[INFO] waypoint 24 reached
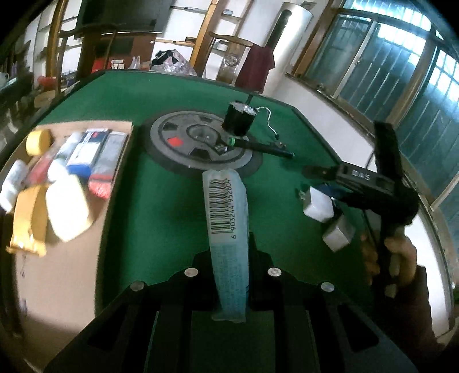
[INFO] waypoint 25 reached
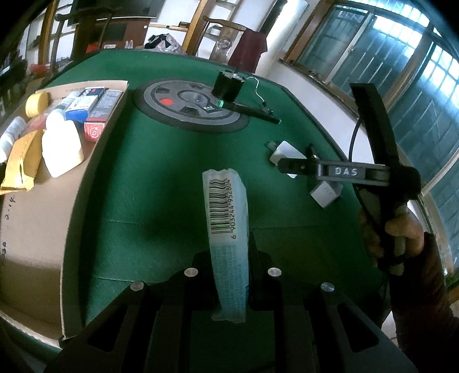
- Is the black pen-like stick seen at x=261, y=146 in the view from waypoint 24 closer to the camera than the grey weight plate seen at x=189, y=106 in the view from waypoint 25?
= no
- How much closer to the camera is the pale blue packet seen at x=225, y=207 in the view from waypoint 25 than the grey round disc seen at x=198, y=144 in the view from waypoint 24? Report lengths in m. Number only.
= 0.20
